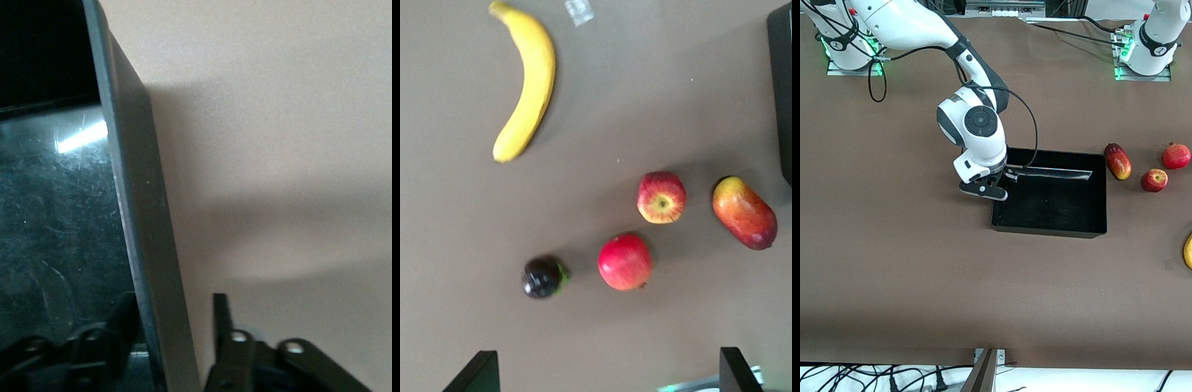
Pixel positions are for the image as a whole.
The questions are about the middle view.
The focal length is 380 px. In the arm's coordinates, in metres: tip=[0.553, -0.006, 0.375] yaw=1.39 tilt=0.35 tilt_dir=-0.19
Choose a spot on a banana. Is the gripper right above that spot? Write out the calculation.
Banana: pixel (528, 87)
Going straight down, the gripper lands at: (628, 141)
Gap right in the picture ≈ -0.119 m
Gap up in the picture ≈ 0.077 m
Picture right, in the arm's axes = (cos(yaw), sin(yaw)) = (cos(1.39), sin(1.39)) = (0.180, 0.984)
Picture up, in the arm's axes = (-sin(yaw), cos(yaw)) = (-0.984, 0.180)
Move = gap right · picture right + gap up · picture up = -0.119 · (0.180, 0.984) + 0.077 · (-0.984, 0.180) = (-0.097, -0.103) m
New position = tip + move = (0.553, -0.006) + (-0.097, -0.103) = (0.456, -0.109) m
Length of the move = √((-0.097)² + (-0.103)²) = 0.141 m
Lined up (within 0.02 m)? 0.141 ≥ 0.02, so no
